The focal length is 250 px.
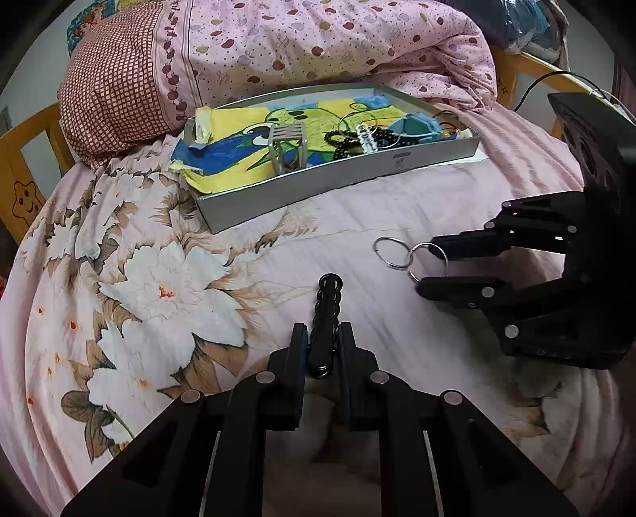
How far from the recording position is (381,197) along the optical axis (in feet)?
0.639

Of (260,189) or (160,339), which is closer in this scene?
(160,339)

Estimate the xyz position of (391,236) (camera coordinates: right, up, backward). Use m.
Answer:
(0.052, 0.022, -0.169)

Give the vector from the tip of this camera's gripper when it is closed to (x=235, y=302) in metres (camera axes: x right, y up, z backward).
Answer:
(-0.050, 0.014, -0.009)

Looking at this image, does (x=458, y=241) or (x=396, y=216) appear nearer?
(x=458, y=241)

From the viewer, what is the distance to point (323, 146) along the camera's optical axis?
0.257 m

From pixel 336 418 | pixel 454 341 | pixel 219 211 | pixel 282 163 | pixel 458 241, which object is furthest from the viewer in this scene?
pixel 282 163

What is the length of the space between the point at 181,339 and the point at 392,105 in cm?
46.1

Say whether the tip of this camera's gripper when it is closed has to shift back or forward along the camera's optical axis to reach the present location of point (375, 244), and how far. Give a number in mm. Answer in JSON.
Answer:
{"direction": "forward", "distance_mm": 34}

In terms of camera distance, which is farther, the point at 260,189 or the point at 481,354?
the point at 260,189

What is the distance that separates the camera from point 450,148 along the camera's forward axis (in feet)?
0.735

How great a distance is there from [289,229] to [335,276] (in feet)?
0.181

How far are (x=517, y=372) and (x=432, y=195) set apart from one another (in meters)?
0.162

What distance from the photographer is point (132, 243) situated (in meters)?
0.171

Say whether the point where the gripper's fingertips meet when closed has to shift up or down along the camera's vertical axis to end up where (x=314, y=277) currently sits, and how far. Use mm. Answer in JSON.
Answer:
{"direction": "up", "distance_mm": 29}

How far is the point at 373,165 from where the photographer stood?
7.84 inches

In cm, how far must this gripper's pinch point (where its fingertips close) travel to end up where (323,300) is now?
1.7

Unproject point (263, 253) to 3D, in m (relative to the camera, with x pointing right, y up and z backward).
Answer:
(-0.038, 0.010, -0.162)

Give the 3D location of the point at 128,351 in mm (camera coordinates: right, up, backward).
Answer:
(-110, -48, -103)

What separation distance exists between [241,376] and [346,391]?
0.207 ft

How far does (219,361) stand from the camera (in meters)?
0.117

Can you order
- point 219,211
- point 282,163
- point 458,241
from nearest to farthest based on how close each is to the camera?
point 458,241
point 219,211
point 282,163

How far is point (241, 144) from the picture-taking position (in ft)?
0.887

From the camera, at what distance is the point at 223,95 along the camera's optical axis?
0.289 m

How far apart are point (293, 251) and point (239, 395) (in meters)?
0.107

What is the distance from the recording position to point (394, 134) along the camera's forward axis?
22.5 centimetres

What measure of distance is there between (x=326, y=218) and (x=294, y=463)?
0.521 feet
